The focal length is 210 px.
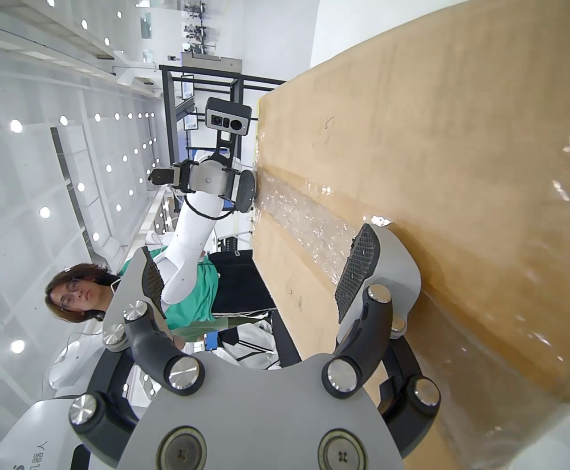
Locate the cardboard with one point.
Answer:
(445,156)

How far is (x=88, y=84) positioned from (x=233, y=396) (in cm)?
593.2

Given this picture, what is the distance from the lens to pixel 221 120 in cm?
31.5

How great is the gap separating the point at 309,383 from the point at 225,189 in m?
0.301

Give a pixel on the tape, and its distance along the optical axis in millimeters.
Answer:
(307, 218), 182 millimeters

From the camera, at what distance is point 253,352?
1515 mm

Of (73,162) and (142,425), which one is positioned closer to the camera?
(142,425)

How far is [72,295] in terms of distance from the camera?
817 mm

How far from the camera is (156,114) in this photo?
17.754 feet

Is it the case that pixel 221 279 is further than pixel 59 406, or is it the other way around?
pixel 221 279

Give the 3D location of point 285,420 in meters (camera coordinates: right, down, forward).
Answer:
(0.004, 0.045, 0.049)

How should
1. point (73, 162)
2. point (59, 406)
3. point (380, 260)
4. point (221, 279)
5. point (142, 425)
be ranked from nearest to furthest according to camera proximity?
point (142, 425) → point (380, 260) → point (59, 406) → point (221, 279) → point (73, 162)

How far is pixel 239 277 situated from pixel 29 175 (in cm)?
434.6

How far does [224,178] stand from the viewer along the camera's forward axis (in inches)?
12.74

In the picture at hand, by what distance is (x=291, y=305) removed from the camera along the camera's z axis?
22.2 centimetres

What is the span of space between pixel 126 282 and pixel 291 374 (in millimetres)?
83

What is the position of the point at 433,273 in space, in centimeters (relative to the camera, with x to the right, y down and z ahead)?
(6.7, 1.8, 8.3)

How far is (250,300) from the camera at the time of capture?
3.626 ft

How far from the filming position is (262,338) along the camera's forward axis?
1529mm
